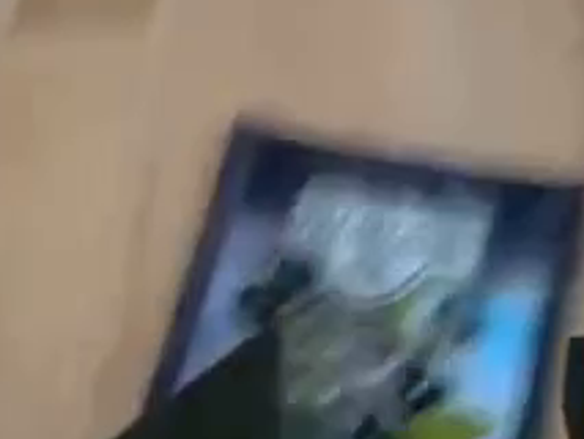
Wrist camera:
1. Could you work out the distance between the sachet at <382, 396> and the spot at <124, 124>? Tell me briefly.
The distance of the sachet at <382, 396> from the spot at <124, 124> is about 0.074 metres.
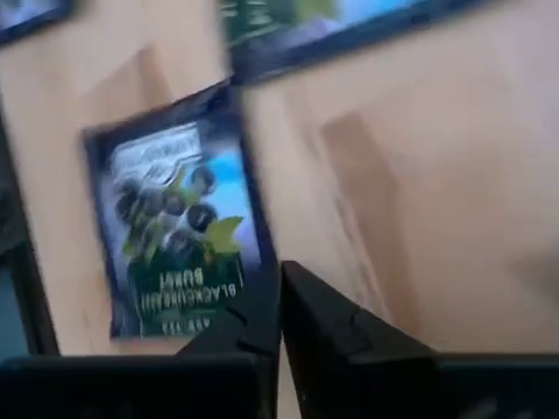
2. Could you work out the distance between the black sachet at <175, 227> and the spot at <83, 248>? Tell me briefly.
The distance of the black sachet at <175, 227> from the spot at <83, 248> is about 0.042 metres.
